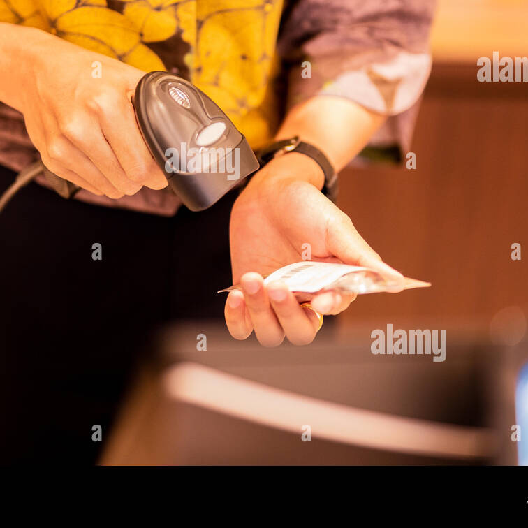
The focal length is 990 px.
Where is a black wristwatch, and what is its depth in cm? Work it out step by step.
Position in the image: (311, 154)
Edge pixels: (272, 144), (337, 179)
Apparent size = sqrt((337 - 272)**2 + (179 - 144)**2) = 74 px
Real size ~ 5.9 cm
Distance from the camera = focal length * real size / apparent size = 990 * 5.9 / 74 = 78.9 cm
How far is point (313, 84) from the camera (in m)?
0.837
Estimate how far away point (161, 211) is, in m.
0.788
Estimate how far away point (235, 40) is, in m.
0.770
